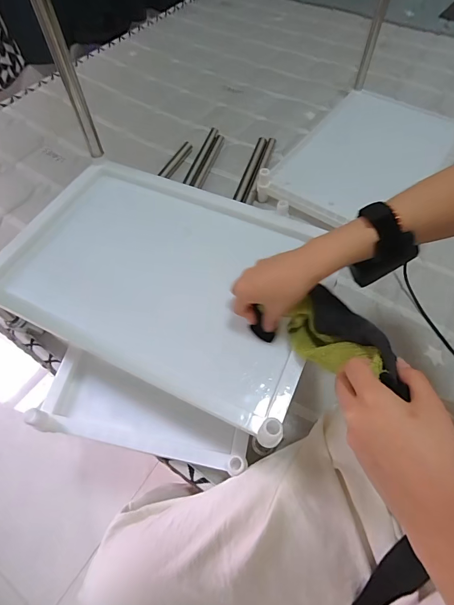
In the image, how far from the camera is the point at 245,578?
1.138 ft

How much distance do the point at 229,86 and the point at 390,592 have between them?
1.052 meters

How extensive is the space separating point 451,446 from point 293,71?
1049 millimetres

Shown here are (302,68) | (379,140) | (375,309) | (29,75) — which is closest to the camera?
(375,309)

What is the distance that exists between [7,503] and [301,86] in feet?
4.218

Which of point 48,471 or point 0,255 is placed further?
point 48,471

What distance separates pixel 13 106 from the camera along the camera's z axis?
0.890 metres

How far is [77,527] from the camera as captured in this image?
0.829 m

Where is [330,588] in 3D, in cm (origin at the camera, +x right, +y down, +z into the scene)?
(9.9, 27.1, 34.7)

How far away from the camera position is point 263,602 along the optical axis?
0.353 meters

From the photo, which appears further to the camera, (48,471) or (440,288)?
(48,471)

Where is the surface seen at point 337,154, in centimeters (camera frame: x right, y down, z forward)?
(24.4, -32.7, 74.7)

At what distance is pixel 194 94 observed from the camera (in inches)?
35.89

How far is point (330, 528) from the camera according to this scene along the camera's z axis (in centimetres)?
35.3

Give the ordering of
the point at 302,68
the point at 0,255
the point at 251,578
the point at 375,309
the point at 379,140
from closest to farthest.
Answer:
the point at 251,578 < the point at 0,255 < the point at 375,309 < the point at 379,140 < the point at 302,68

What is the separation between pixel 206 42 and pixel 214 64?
5.48 inches

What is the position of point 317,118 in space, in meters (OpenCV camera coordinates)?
(0.228, -0.462, 0.848)

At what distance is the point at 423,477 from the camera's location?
21.4cm

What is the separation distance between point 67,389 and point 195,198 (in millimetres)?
341

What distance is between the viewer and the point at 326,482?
0.371 meters

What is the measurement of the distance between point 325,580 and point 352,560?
0.108 ft

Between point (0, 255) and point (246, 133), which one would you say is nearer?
point (0, 255)

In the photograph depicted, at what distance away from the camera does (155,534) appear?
39.7 centimetres
